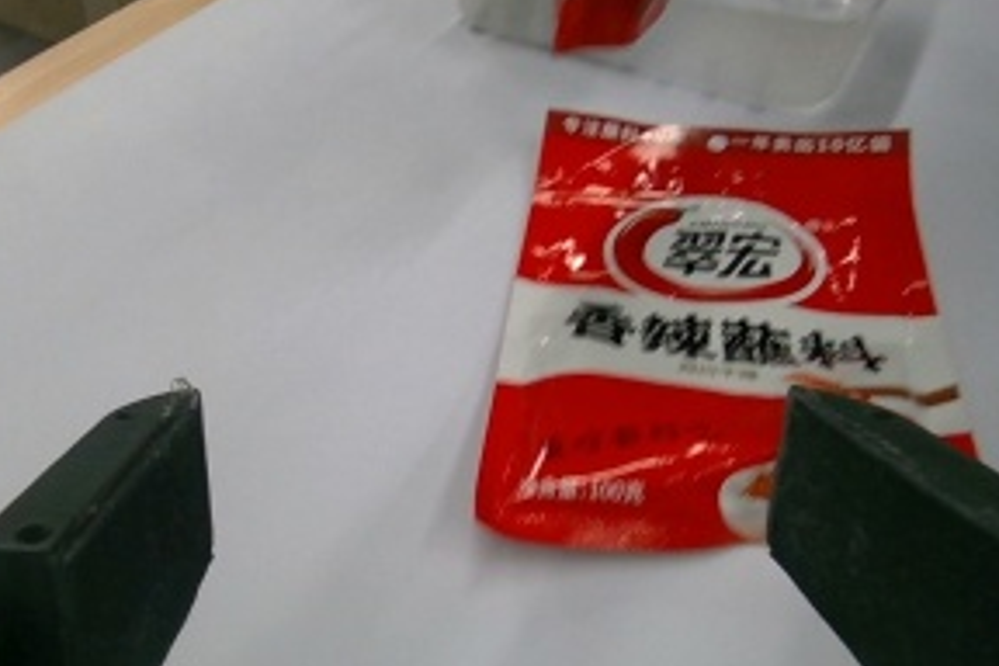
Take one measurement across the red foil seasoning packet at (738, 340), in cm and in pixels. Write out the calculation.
Actual size: about 15.4 cm
Endpoints: (508, 326), (944, 353)
Apparent size = sqrt((944 - 508)^2 + (353 - 326)^2) = 437 px
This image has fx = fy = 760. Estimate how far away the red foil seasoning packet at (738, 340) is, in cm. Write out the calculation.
Distance = focal length * actual size / apparent size = 760 * 15.4 / 437 = 26.8 cm
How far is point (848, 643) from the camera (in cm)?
8.6
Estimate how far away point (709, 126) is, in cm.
34.4
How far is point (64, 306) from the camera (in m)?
0.315
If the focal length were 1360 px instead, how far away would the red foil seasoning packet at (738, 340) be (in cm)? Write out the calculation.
Distance = focal length * actual size / apparent size = 1360 * 15.4 / 437 = 47.9 cm
